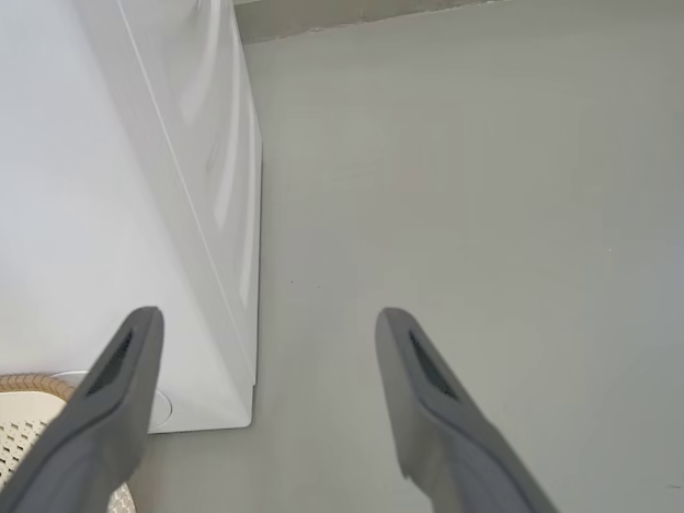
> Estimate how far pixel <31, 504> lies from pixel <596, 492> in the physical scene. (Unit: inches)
~16.8 in
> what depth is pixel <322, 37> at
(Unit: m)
~0.893 m
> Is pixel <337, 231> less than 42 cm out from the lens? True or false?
False
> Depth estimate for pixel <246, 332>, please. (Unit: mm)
~421 mm
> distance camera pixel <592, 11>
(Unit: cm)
~83.9 cm
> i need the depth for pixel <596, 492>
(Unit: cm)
~40.5 cm
